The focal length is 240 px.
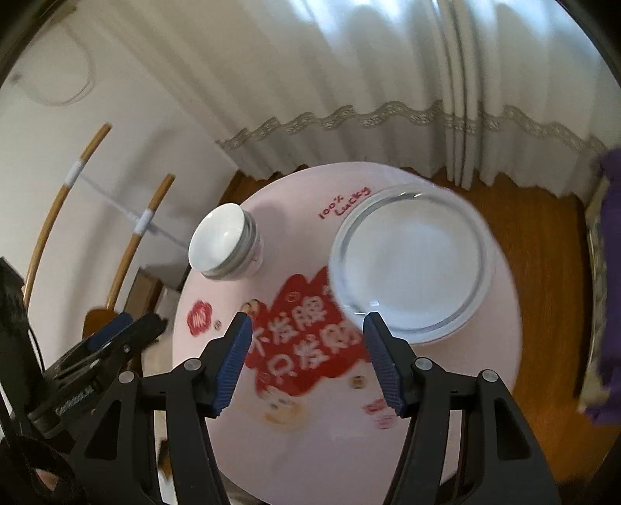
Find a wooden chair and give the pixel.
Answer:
[101,323]

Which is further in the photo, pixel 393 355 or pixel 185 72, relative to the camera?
pixel 185 72

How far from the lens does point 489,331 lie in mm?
214

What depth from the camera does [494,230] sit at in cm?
81.3

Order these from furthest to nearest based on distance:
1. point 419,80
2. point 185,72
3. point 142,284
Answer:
point 142,284 → point 185,72 → point 419,80

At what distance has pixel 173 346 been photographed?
0.43 metres

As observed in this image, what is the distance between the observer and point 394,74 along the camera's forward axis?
671mm

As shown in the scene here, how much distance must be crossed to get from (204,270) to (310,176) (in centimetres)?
26.3

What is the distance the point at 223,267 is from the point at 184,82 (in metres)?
1.29

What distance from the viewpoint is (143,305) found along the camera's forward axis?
1.04m

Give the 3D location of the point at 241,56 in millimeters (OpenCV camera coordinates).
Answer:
(-292, -890, 782)

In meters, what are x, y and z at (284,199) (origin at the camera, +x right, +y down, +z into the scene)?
(-0.042, -0.105, 0.455)

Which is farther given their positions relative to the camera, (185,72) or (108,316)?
(185,72)

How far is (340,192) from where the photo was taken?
1.324 ft

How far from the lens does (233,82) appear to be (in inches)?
36.89

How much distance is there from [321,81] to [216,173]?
3.757ft

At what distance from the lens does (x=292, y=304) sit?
1.160ft

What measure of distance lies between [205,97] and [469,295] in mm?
1461
